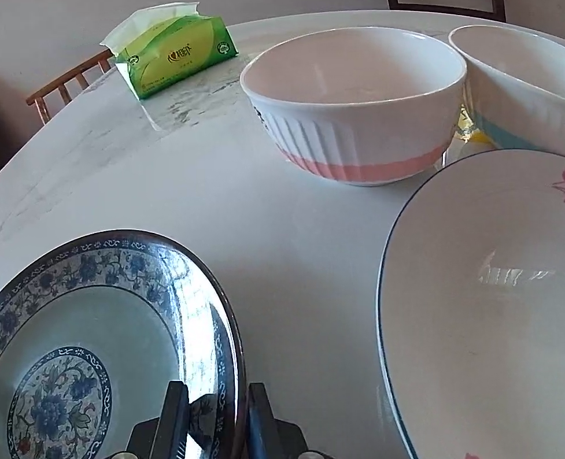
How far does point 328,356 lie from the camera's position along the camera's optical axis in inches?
4.88

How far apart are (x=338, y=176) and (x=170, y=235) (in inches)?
3.85

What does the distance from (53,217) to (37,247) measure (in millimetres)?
34

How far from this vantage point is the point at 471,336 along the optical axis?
117 millimetres

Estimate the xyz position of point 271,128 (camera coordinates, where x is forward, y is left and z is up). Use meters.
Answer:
(0.157, 0.004, 0.046)

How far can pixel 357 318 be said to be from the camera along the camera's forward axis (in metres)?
0.133

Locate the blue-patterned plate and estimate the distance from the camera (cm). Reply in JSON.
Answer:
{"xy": [99, 367], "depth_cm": 13.9}

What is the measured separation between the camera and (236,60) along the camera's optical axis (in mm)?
386

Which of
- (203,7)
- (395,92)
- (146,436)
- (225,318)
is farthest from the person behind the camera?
(203,7)

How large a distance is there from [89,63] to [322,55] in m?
1.344

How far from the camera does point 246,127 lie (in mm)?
258

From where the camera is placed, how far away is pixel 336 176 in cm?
15.4

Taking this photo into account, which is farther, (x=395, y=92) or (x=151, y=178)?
(x=151, y=178)

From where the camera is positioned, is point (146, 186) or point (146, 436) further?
point (146, 186)

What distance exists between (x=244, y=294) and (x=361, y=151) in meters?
0.077

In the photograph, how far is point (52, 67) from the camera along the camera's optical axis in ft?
4.297

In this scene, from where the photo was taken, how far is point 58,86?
1.151 m

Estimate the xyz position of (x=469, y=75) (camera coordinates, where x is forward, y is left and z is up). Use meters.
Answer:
(0.148, -0.095, 0.080)
